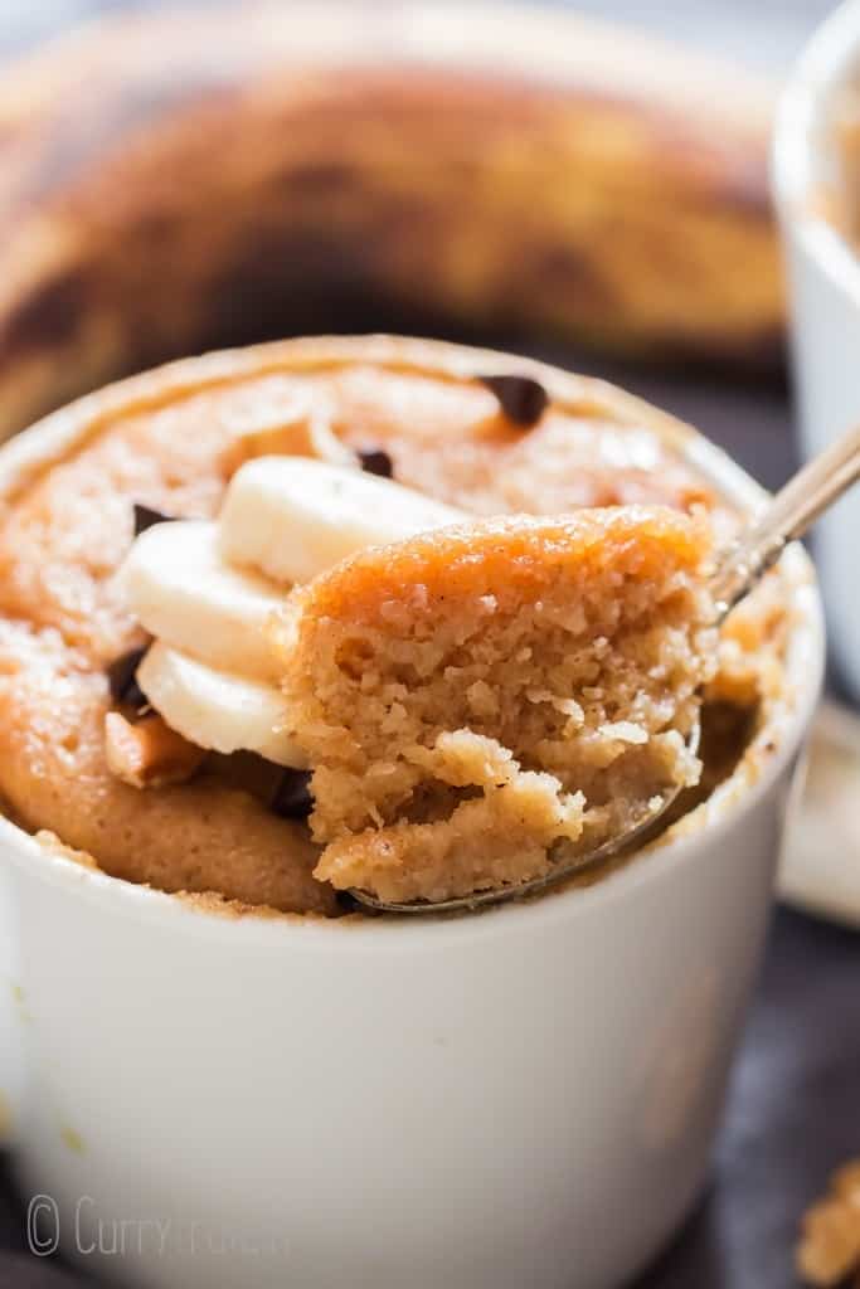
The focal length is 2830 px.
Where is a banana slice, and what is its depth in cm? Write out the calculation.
Pixel: (317, 516)
Opposite edges: (219, 524), (460, 511)
Size in the image = sqrt((460 - 219)^2 + (524 - 511)^2) = 241 px
True size ≈ 2.4 cm
Distance from the camera = focal length * true size / size in the image = 2830 * 2.4 / 241 = 28.2 cm
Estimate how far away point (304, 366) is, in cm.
32.3
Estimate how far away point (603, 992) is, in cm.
27.6
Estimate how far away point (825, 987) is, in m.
0.346
